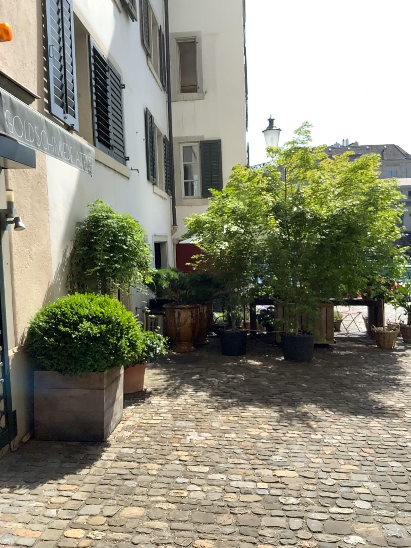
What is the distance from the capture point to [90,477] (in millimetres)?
2969

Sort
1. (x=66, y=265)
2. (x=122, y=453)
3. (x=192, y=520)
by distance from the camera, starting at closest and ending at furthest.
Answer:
(x=192, y=520)
(x=122, y=453)
(x=66, y=265)

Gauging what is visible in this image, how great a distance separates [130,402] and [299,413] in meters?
1.67

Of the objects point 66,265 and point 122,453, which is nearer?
point 122,453

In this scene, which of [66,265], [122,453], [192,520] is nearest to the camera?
[192,520]

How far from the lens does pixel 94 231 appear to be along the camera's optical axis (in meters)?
4.74

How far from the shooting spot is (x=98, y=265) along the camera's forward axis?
4699 millimetres

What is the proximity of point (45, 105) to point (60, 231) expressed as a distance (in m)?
1.18

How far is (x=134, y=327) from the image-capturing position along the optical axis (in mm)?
3873

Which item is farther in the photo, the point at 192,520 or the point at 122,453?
the point at 122,453

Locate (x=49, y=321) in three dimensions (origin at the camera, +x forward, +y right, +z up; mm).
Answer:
(3594, -1229, -381)

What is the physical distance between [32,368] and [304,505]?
2.26m

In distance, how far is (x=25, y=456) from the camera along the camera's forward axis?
10.8 ft

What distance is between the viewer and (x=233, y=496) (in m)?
2.75

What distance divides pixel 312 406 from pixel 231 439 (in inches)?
50.1

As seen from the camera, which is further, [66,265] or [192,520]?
[66,265]

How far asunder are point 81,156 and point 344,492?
2.65 metres

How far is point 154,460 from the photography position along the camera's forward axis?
127 inches

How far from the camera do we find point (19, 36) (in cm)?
372

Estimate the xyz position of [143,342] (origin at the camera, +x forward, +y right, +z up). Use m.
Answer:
(3.82, -0.52, -0.58)

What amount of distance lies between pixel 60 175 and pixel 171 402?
99.2 inches

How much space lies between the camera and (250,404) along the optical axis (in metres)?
4.65

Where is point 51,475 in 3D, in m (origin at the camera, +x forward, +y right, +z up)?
(3.00, -1.01, -1.32)
